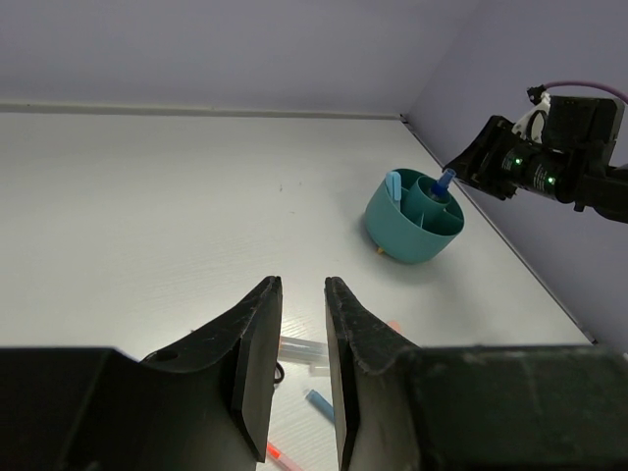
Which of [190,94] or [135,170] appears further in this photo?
[190,94]

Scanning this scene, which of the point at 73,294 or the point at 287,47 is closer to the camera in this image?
the point at 73,294

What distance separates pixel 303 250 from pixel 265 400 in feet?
1.52

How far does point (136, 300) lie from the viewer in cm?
42.7

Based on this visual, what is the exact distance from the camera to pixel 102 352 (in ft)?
0.12

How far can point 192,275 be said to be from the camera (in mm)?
475

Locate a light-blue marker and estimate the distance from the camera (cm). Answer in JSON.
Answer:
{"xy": [393, 183], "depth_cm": 59.1}

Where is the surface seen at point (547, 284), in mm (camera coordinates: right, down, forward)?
(489, 91, 808)

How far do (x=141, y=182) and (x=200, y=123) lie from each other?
0.18 metres

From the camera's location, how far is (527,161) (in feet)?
1.58

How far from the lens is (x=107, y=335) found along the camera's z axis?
393 mm

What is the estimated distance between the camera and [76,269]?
1.386 feet

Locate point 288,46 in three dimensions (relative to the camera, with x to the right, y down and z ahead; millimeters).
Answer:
(-52, -361, 708)

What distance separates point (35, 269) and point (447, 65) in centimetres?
92.3

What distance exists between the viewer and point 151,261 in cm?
46.4

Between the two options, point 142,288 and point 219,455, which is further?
point 142,288

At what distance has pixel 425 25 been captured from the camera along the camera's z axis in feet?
2.69

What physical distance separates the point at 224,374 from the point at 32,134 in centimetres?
60.5
